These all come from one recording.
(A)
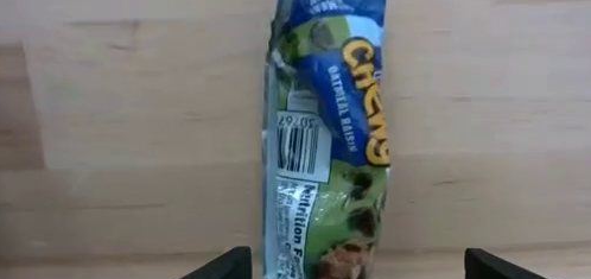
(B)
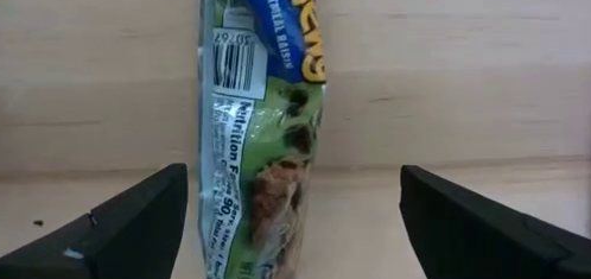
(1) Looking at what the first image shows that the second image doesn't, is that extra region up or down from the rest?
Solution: Up
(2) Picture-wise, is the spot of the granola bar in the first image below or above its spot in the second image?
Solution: Below
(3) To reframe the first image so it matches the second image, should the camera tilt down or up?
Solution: Down
